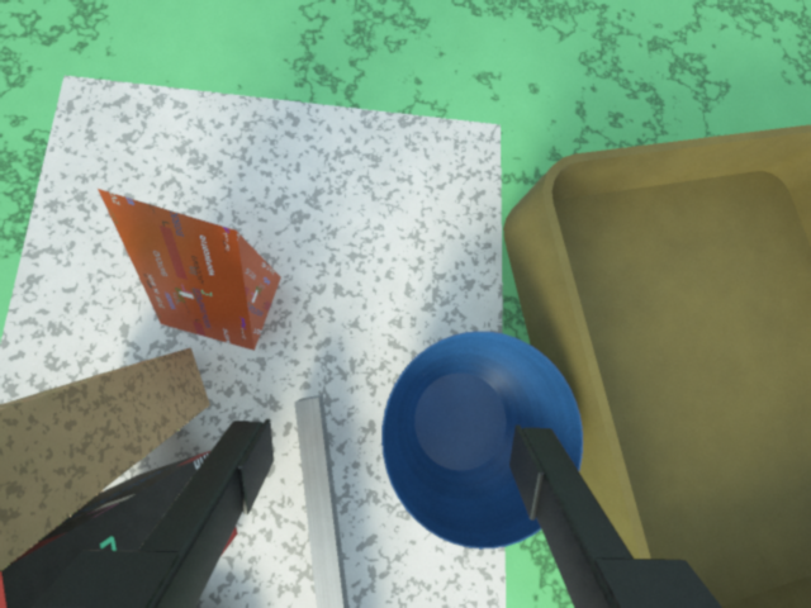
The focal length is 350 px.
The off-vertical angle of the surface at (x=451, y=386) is 90 deg.
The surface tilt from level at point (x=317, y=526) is 0 deg.
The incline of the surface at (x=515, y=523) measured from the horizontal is 79 deg.
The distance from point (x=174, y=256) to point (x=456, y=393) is 19.1 cm.
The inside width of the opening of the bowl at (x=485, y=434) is 11.4 cm.
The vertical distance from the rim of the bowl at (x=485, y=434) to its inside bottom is 5.1 cm.
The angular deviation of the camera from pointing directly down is 12 deg.
